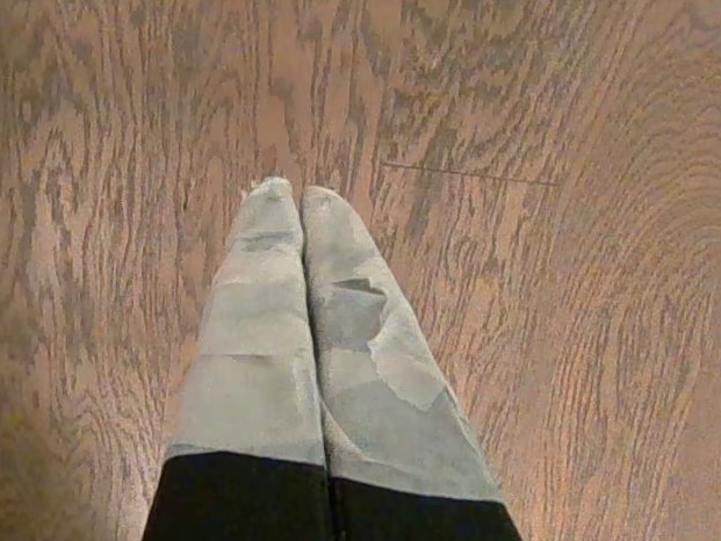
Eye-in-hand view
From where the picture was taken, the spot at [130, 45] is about 0.482 m away.
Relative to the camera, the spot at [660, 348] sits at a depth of 0.609 m.
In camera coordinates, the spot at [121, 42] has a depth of 0.480 m.
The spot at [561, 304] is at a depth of 0.584 m.
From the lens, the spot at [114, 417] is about 0.529 m away.
